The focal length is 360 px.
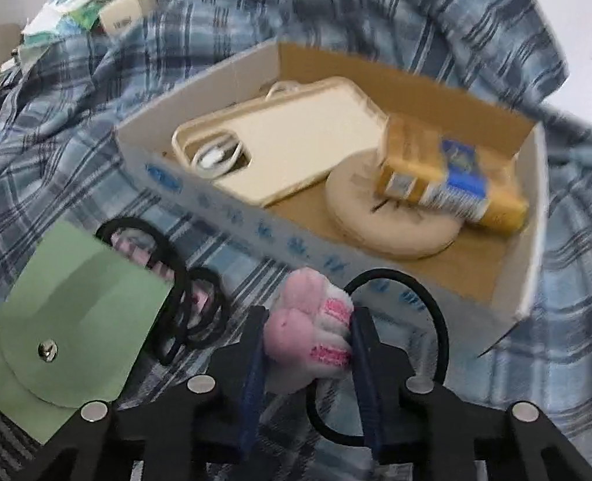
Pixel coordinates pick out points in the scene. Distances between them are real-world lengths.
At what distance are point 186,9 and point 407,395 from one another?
39.2cm

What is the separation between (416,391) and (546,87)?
0.330m

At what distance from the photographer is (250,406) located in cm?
7.7

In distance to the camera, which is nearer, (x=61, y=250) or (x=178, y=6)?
(x=61, y=250)

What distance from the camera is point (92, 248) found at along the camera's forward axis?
143 millimetres

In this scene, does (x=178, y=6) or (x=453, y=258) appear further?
(x=178, y=6)

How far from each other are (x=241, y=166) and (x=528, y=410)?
0.656 ft

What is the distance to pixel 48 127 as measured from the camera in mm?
248

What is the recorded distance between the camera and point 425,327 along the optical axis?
0.495ft

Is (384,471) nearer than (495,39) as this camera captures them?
Yes

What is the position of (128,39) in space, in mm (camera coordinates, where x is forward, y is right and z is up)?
(286, -169, 197)

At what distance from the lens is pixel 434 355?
0.148m

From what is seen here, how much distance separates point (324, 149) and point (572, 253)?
6.83 inches

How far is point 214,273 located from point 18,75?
44.1 centimetres

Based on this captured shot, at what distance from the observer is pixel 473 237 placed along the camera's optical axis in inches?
7.56

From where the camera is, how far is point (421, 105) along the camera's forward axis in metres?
0.260

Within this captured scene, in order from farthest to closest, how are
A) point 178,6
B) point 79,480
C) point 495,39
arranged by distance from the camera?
point 178,6 > point 495,39 > point 79,480

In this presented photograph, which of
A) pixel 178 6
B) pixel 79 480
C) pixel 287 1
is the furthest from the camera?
pixel 178 6

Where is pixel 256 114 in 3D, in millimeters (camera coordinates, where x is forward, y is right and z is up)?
(238, -28, 88)

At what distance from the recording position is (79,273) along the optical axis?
136 millimetres

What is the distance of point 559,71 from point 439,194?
0.757ft

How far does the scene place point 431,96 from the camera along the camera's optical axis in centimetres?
25.1

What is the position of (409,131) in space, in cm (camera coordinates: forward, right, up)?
(19.3, 6.5, 6.3)
